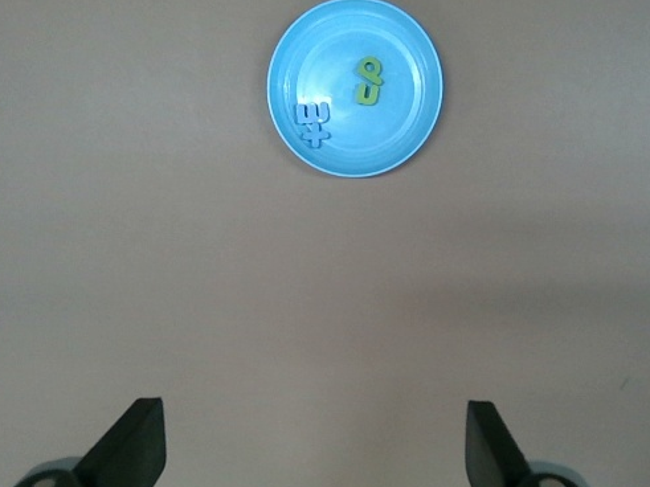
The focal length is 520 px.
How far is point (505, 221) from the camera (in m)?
0.625
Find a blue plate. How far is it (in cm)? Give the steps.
Pixel: (356, 77)
Opposite edges: (268, 87), (441, 87)
Size in pixels = 441 - 268 = 173 px
Actual size ~ 19.8 cm
Distance from the camera = focal length * actual size / size in pixels = 520 * 19.8 / 173 = 59.5 cm
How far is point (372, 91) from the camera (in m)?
0.599
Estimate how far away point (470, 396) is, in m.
0.663
